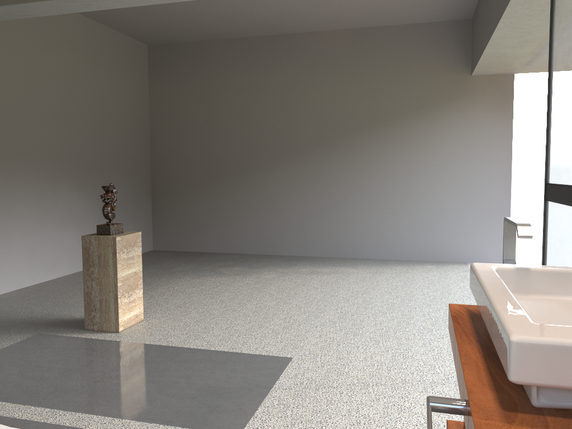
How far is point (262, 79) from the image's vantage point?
22.2ft

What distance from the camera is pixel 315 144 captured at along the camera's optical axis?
6.65m

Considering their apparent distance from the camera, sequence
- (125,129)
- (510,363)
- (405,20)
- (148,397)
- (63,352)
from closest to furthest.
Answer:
(510,363) < (148,397) < (63,352) < (405,20) < (125,129)

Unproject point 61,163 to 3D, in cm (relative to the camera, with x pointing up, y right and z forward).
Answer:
(51, -249, 551)

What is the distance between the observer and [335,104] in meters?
6.54

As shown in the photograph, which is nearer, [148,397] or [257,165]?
[148,397]

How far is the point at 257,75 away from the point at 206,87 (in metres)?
0.78

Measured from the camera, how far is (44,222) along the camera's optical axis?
5274mm

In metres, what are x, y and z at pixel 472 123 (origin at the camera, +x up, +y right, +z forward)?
(1.06, 2.30, 6.11)

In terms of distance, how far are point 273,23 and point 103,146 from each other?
2623 mm

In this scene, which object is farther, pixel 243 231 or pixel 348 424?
pixel 243 231

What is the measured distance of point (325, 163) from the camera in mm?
6630

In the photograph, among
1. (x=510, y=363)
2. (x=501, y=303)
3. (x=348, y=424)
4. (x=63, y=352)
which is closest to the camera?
(x=510, y=363)

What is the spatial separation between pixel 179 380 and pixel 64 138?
3802 mm

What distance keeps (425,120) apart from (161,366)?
15.2 ft

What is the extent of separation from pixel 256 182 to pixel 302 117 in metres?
1.10

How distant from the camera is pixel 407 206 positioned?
6392mm

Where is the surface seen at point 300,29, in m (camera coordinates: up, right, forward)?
(2.34, 0.19, 6.46)

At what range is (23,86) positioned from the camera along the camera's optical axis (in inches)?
196

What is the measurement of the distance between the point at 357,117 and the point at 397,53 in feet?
3.08

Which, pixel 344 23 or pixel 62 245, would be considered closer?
pixel 62 245

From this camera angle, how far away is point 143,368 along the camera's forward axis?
2909 millimetres

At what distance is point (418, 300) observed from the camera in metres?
4.41
